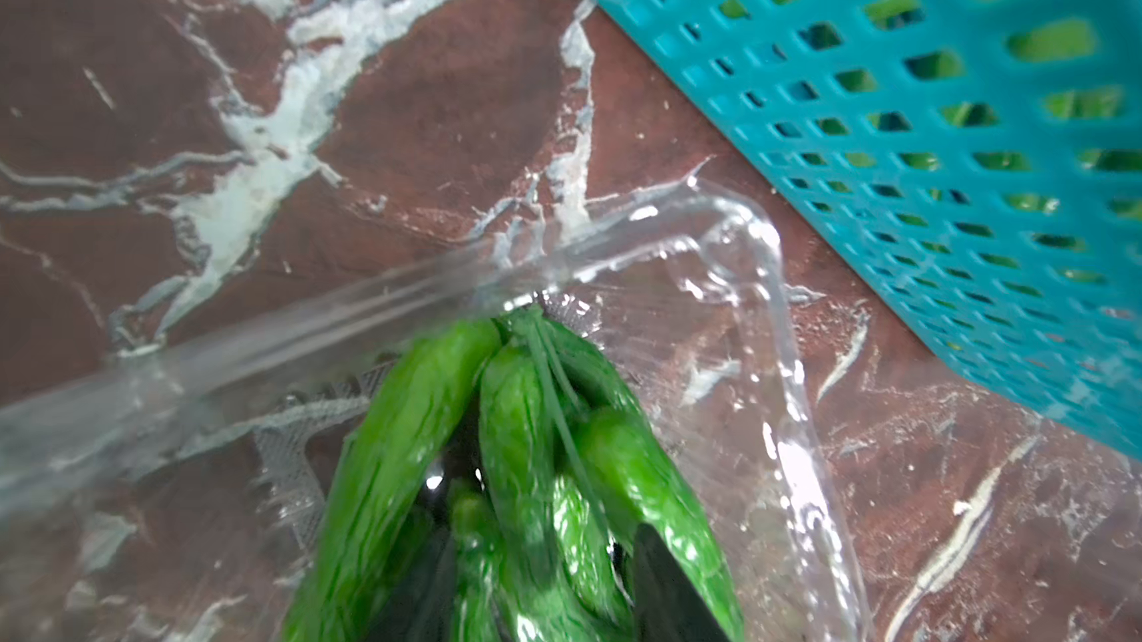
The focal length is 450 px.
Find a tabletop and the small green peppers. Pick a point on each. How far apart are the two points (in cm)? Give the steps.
Tabletop: at (110, 30), depth: about 9.5 cm
Small green peppers: at (386, 446), depth: about 9.8 cm
Offset in the image plane: about 10.2 cm
Depth offset = 9.8 - 9.5 = 0.3 cm
Distance = sqrt(offset in the image plane^2 + depth offset^2) = sqrt(10.2^2 + 0.3^2) = 10.2 cm
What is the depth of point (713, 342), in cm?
14.8
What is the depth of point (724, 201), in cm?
14.5
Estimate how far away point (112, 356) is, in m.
0.100
